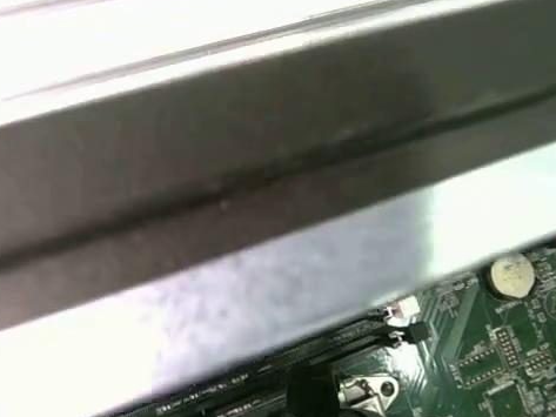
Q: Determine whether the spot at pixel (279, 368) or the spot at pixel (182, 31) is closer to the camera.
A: spot at pixel (279, 368)
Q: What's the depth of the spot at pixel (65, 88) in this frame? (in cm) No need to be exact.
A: 20
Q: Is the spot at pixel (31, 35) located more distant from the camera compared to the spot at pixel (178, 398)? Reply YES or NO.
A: YES.
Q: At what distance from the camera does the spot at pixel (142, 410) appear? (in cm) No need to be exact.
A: 16
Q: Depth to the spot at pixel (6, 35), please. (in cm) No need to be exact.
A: 20
